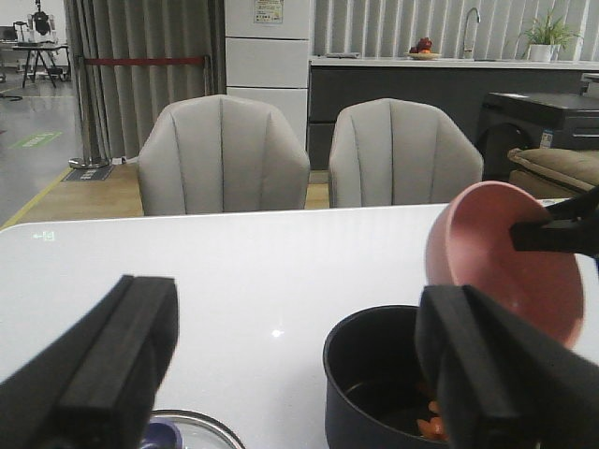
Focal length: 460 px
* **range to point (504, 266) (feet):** 1.2
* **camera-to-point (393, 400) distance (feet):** 1.5
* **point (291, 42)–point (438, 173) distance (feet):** 5.7
